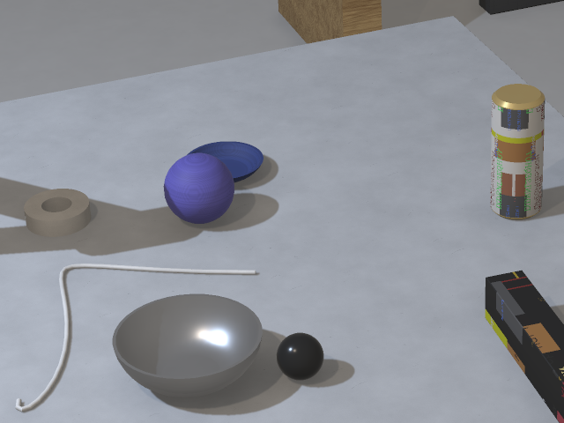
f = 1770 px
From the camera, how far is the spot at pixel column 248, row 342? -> The distance from the camera to the spot at pixel column 248, row 342 is 1.62m.
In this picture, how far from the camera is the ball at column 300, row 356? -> In this image, the depth of the ball at column 300, row 356 is roughly 1.57m.
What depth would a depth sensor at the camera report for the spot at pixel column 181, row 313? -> From the viewpoint of this photo, the spot at pixel column 181, row 313 is 1.65m away.
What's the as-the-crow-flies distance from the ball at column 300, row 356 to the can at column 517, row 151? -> distance from the ball at column 300, row 356 to the can at column 517, row 151 is roughly 0.36m
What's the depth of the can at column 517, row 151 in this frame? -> The picture puts the can at column 517, row 151 at a depth of 1.78m.
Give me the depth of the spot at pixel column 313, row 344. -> The depth of the spot at pixel column 313, row 344 is 1.58m.
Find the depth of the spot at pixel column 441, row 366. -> The spot at pixel column 441, row 366 lies at roughly 1.61m from the camera.
